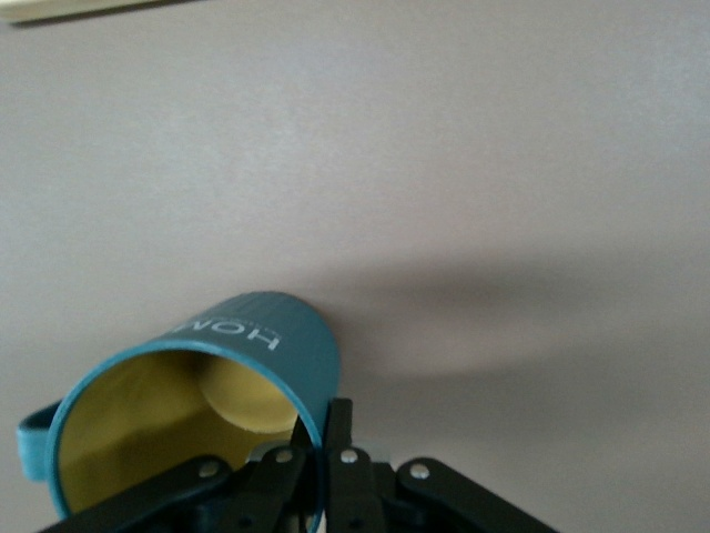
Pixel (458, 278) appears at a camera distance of 21.3 centimeters.
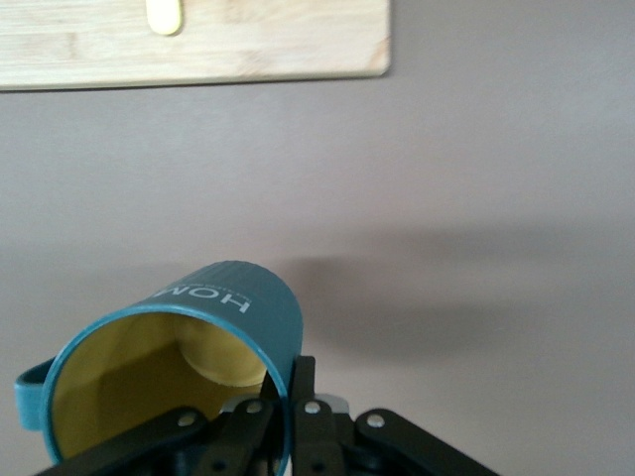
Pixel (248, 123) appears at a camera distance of 30.5 centimeters.
